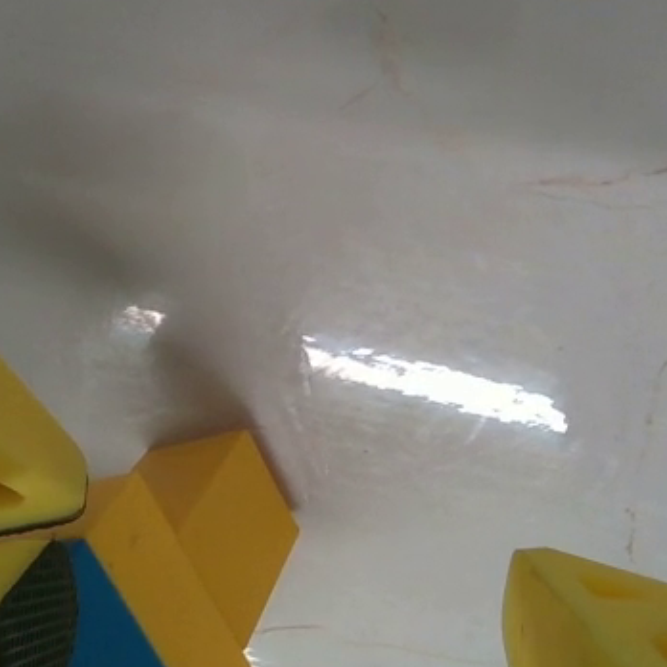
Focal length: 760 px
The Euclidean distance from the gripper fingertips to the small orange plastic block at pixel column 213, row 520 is 6.7 centimetres.
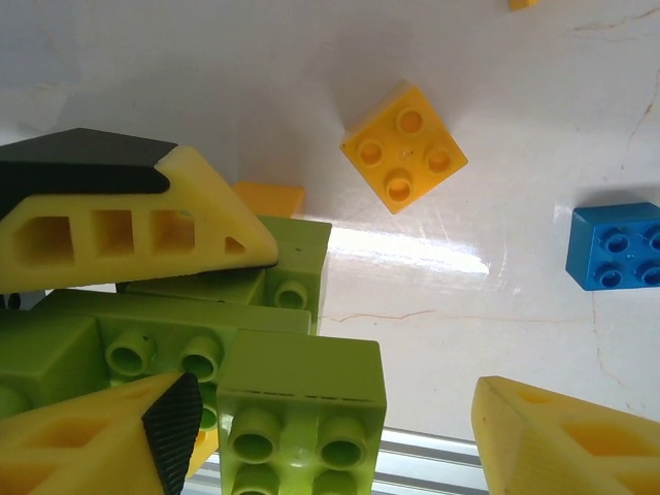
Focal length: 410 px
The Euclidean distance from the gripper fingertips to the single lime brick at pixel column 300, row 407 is 2.0 centimetres.
